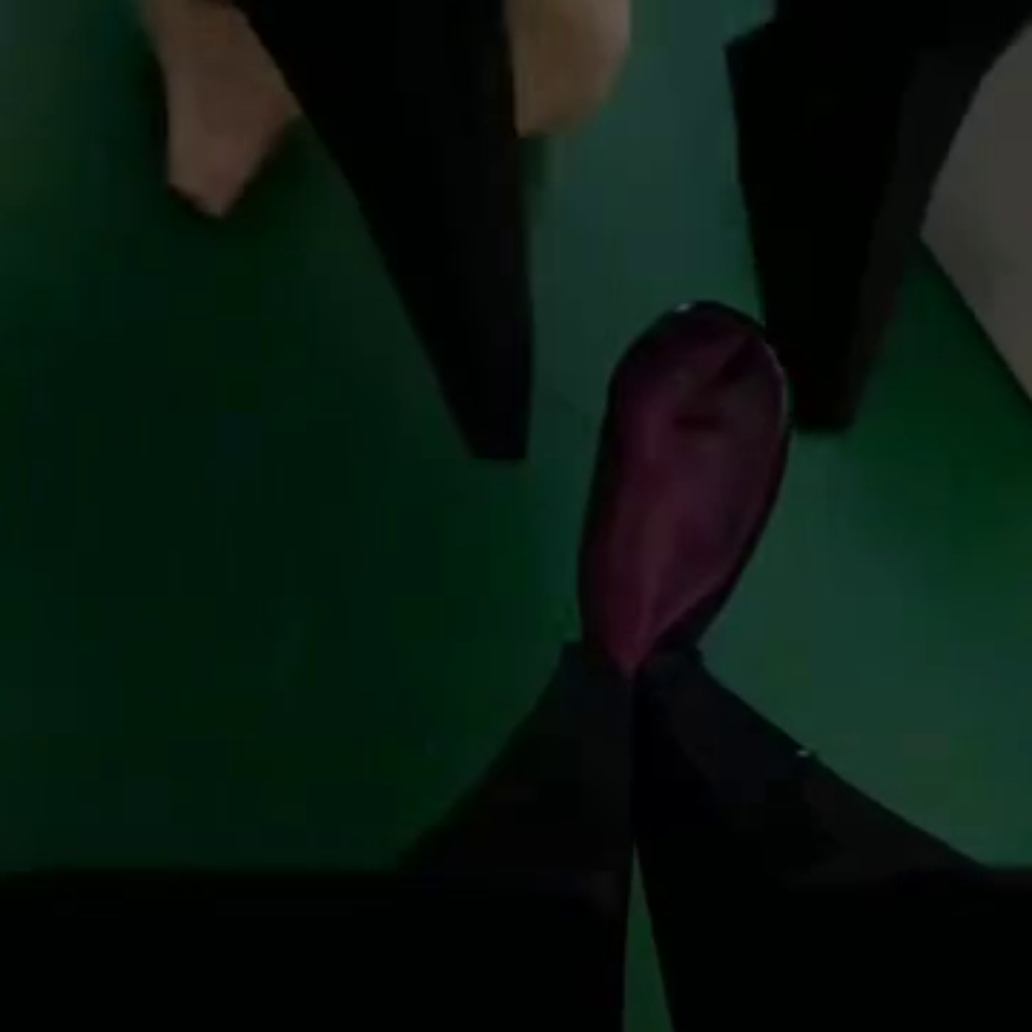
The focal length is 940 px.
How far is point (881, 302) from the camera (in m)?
0.134
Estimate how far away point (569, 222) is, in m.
0.230
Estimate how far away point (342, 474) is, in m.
0.158
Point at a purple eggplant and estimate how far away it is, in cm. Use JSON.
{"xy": [686, 471], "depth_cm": 10.6}
